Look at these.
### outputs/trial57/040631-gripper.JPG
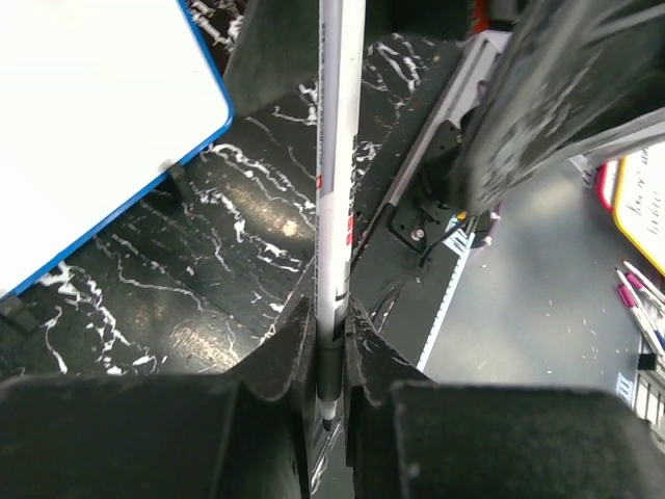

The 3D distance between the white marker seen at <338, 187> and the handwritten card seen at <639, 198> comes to 826 mm.
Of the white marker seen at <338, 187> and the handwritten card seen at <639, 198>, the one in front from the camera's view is the white marker.
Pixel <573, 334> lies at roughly 589 mm from the camera.
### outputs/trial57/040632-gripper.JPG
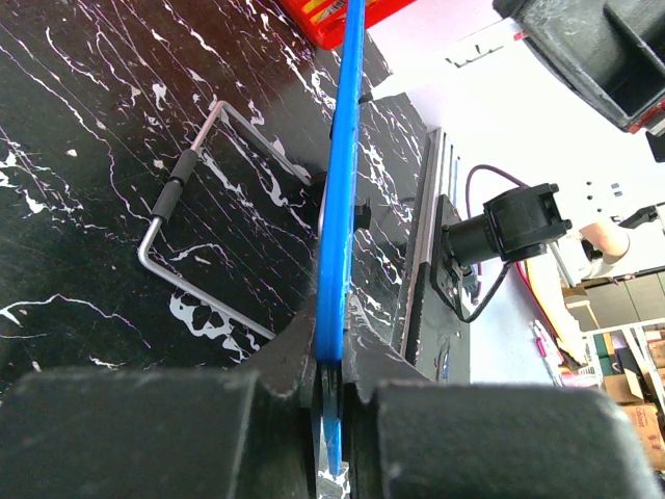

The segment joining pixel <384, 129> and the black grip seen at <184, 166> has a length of 359 mm.
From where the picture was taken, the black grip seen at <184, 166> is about 260 mm away.
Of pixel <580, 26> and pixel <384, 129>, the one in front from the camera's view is pixel <580, 26>.
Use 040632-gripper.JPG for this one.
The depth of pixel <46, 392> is 34 mm.
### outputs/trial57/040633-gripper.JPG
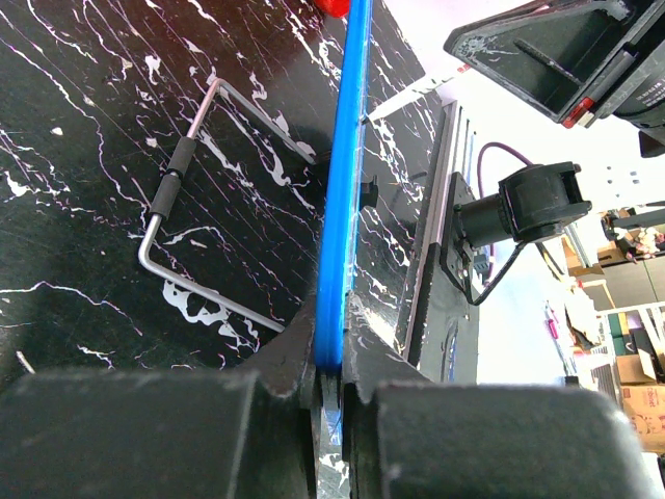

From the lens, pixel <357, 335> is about 107 mm away.
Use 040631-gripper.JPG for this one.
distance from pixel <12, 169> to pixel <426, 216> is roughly 396 mm
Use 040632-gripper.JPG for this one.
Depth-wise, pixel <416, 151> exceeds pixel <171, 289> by 405 mm.
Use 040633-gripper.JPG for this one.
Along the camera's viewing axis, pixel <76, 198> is 196 mm out.
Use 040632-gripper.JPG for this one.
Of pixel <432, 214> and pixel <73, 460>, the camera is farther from pixel <432, 214>.
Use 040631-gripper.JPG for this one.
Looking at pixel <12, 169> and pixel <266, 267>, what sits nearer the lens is pixel <12, 169>.
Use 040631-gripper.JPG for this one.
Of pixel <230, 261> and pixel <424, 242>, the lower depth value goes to pixel <230, 261>.
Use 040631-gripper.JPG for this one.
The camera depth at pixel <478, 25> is 147 mm.
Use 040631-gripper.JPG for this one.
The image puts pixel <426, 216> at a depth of 492 mm.
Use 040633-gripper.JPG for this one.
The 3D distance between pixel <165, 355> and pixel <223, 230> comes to 86 mm.
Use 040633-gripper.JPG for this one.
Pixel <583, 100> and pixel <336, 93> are 238 mm apart.
